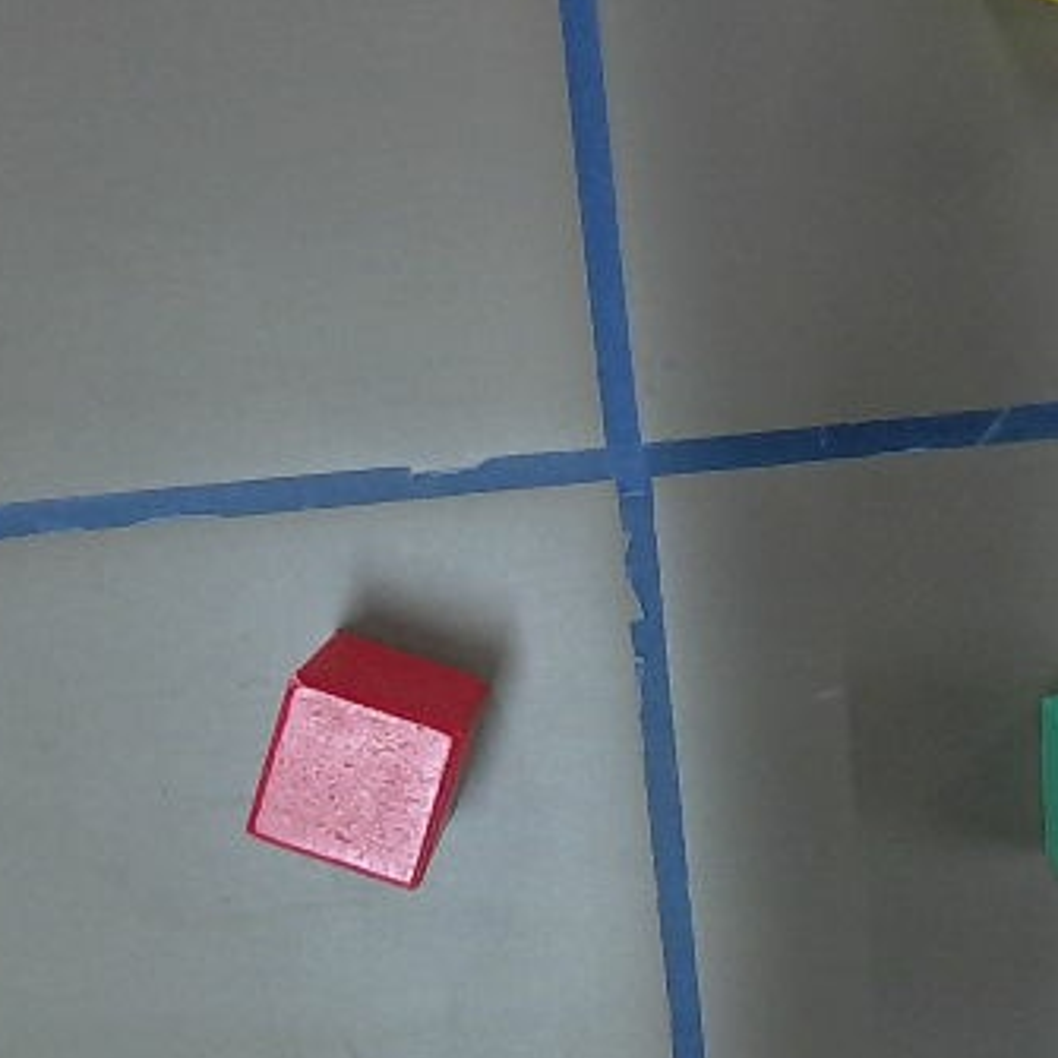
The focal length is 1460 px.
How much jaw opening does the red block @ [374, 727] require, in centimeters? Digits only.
4.9

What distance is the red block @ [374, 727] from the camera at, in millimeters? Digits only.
381

